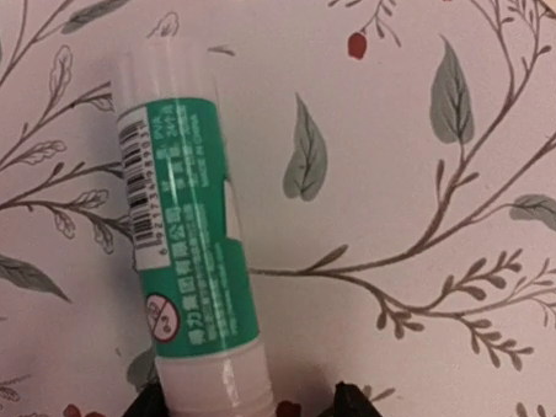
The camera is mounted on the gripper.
Input: Depth reading at the point at (149, 373), in cm? No need to be exact.
Output: about 10 cm
Input: Tell me the distance from the viewpoint to the point at (533, 283). Measure in cm. No need to be exact.
Output: about 11 cm
Input: If I drew a straight line from the point at (324, 106) to the point at (533, 283), how long would it be, in cm? No need to be exact.
Output: about 8 cm
Input: From where this photo was taken, how far away is the point at (324, 106), in cm? No need to be exact.
Output: about 11 cm
Input: Find the distance between the point at (465, 30) and the point at (105, 127). Measure in cm. No need to be exact.
Output: about 11 cm
Input: Depth to the point at (465, 30), please. Measure in cm. No need to be exact.
Output: about 11 cm
Input: Guess how far the point at (105, 127) is from the lens. Measure in cm. No need to be exact.
Output: about 10 cm
